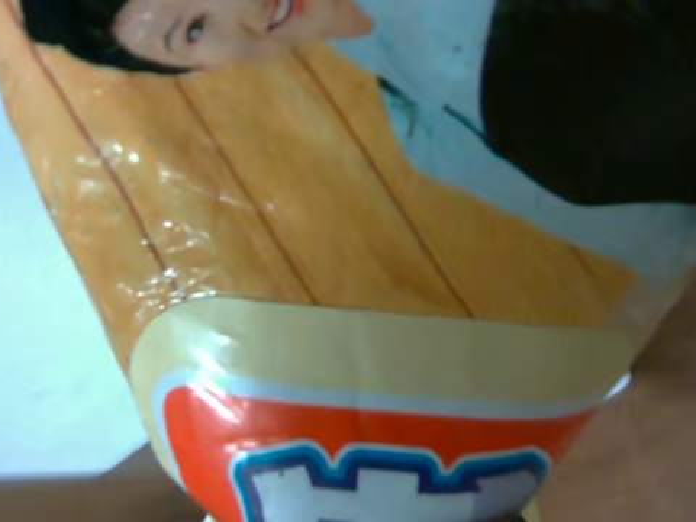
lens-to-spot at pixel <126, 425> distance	48.3 centimeters
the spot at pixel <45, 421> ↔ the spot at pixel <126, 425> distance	7.1 centimeters
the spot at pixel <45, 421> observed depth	45.7 centimeters
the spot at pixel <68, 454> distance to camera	52.5 centimeters
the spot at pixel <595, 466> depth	21.9 centimeters
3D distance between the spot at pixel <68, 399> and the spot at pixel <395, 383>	44.5 centimeters
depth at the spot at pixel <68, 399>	41.8 centimeters
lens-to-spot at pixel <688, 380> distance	20.1 centimeters
